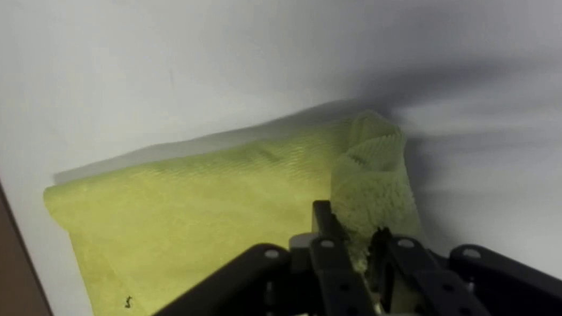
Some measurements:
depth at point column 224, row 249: 23.7 cm
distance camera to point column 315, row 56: 21.2 cm
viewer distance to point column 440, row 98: 21.1 cm
